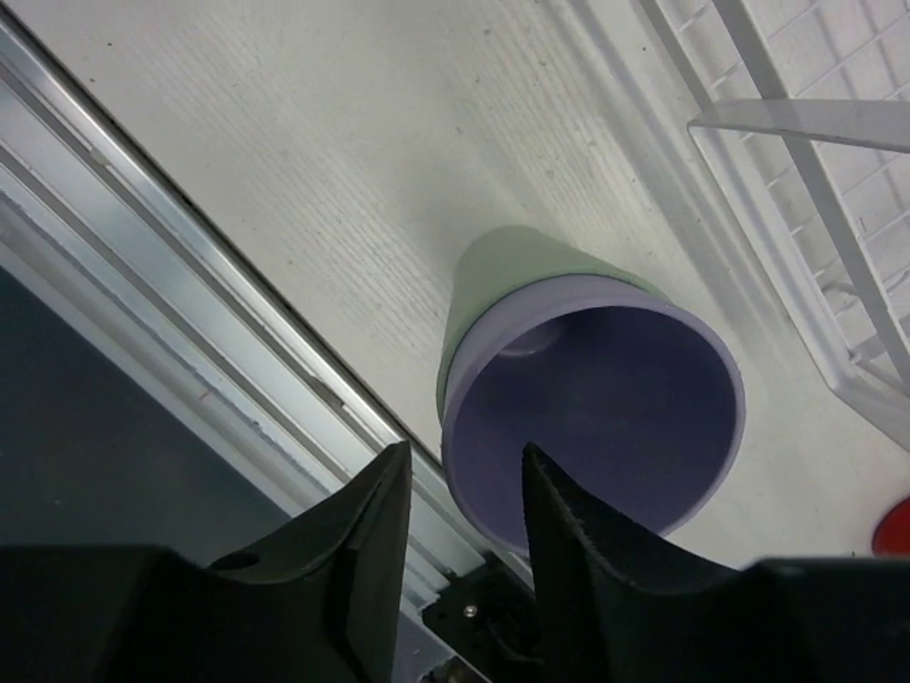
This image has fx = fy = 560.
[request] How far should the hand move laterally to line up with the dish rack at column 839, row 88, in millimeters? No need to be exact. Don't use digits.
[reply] one hundred eighty-seven millimetres right
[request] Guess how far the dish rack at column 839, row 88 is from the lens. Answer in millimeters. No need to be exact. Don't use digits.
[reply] two hundred seventy-five millimetres
